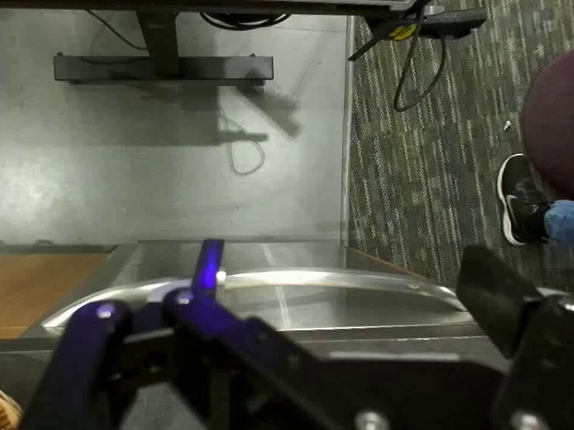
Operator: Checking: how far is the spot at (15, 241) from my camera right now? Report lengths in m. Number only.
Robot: 1.24
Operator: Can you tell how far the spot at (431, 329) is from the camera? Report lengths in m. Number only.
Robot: 0.51
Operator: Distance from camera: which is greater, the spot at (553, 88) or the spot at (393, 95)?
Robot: spot at (393, 95)
